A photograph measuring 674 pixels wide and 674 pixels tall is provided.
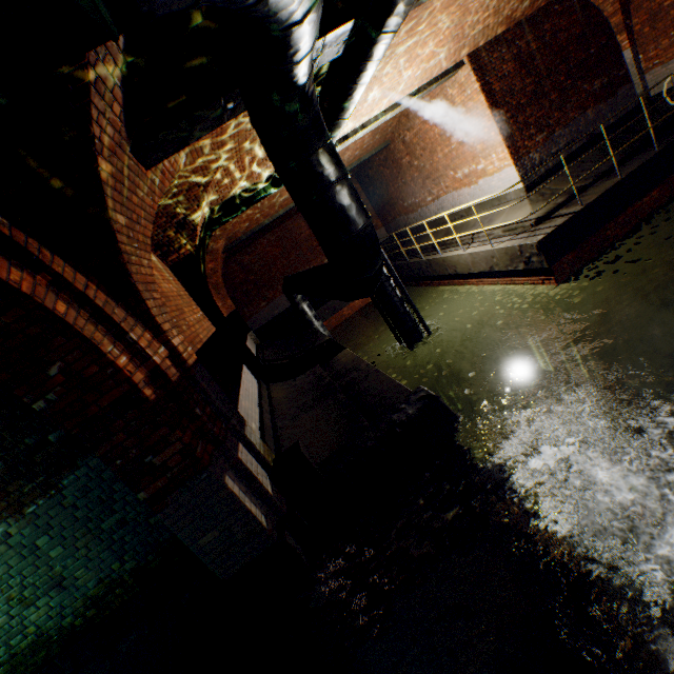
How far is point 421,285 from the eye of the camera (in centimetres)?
1417

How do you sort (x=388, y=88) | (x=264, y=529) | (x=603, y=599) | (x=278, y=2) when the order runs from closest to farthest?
1. (x=278, y=2)
2. (x=603, y=599)
3. (x=264, y=529)
4. (x=388, y=88)

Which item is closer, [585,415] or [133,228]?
[133,228]

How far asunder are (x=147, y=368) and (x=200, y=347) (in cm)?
238

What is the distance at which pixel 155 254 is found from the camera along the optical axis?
7.13 metres

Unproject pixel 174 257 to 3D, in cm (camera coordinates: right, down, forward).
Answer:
(-359, -175, 743)

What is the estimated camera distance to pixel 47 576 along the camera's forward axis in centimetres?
366

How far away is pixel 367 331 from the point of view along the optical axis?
57.4 ft

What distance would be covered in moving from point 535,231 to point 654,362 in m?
4.63

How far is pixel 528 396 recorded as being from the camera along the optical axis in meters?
10.5

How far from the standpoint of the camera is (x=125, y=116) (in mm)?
2959

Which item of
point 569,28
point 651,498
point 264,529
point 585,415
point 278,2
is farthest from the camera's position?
point 569,28

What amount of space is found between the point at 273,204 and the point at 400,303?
6.36 metres

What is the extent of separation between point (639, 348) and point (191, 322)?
427 inches

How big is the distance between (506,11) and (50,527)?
13.0 meters

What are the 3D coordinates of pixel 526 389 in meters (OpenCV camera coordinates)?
(6.00, 1.66, 10.70)

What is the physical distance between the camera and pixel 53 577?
367cm

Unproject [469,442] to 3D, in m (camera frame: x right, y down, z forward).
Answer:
(1.44, 1.15, 3.67)

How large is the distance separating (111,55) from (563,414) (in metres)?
11.2

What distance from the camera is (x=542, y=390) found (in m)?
10.2

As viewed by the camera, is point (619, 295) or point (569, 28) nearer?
point (619, 295)

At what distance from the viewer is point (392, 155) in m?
14.3

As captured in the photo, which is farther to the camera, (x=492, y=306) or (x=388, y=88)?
(x=492, y=306)
